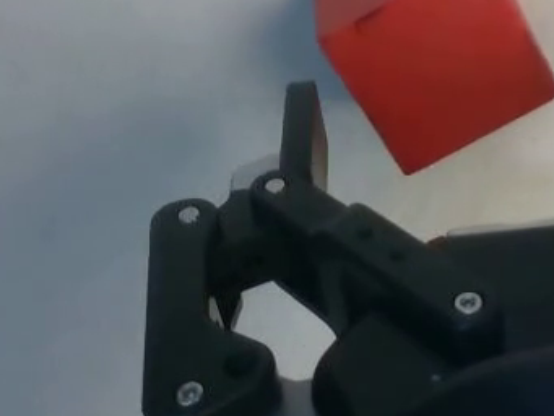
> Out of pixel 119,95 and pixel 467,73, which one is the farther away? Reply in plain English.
Given pixel 119,95 and pixel 467,73, the farther one from the lens is pixel 119,95.
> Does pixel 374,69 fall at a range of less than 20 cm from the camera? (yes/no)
No
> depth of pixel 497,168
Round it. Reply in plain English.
The range from the camera to pixel 497,168 is 33 cm.
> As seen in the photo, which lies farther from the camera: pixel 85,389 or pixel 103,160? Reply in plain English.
Seen from the camera, of pixel 85,389 and pixel 103,160 the further one is pixel 85,389.
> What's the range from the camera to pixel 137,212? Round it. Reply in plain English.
The picture puts pixel 137,212 at a depth of 35 cm.
